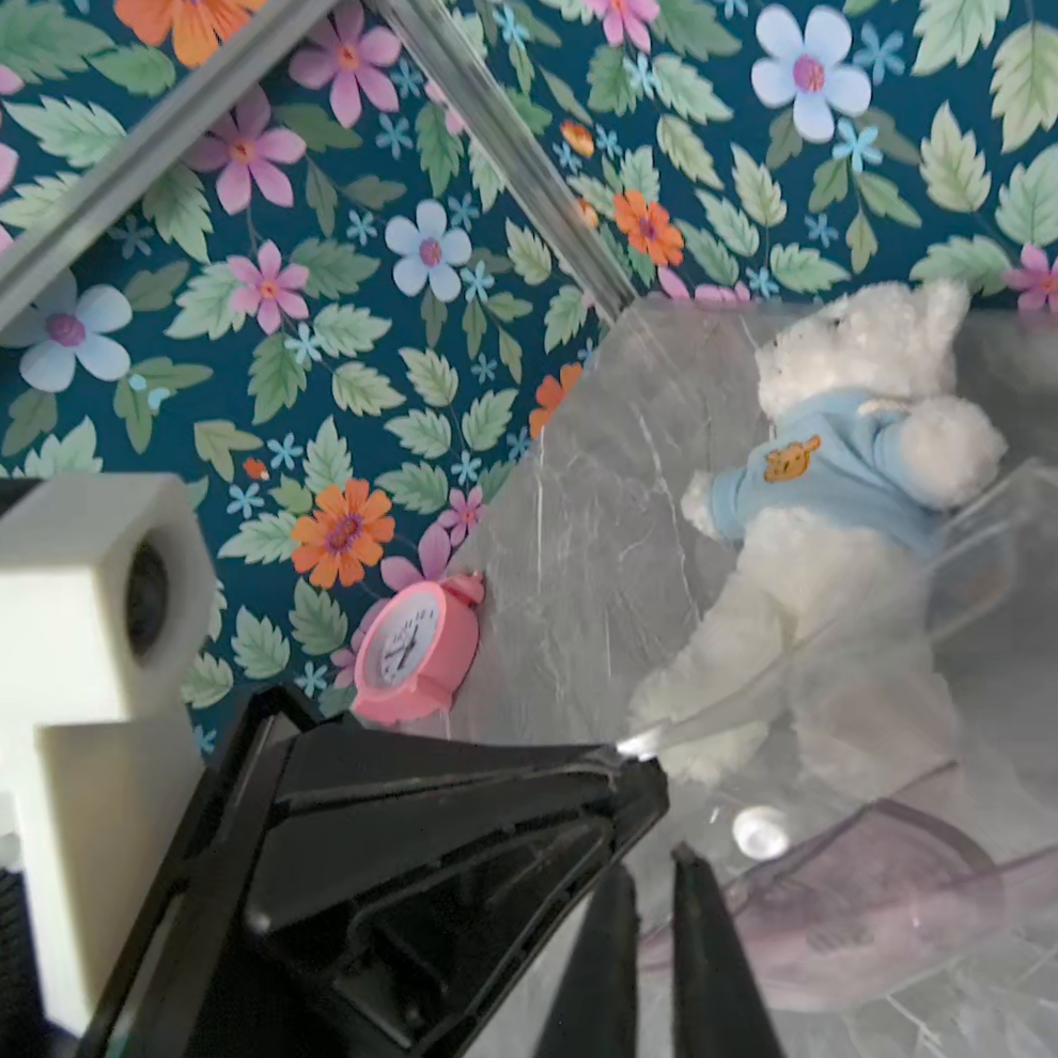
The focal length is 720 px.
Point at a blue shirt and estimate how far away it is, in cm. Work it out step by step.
Location: (831, 468)
Opposite edges: (824, 518), (831, 392)
Span in the image = √((831 − 824)² + (518 − 392)²) = 126 px
Real span ≈ 7.4 cm
Depth = focal length × real span / span in the image = 720 × 7.4 / 126 = 42.3 cm
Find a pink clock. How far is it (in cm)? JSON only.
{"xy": [419, 647], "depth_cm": 60.4}
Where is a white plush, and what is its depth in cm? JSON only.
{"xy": [818, 575], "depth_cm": 37.4}
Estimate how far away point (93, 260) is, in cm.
55.2
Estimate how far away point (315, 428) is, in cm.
68.3
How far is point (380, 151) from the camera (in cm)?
67.0
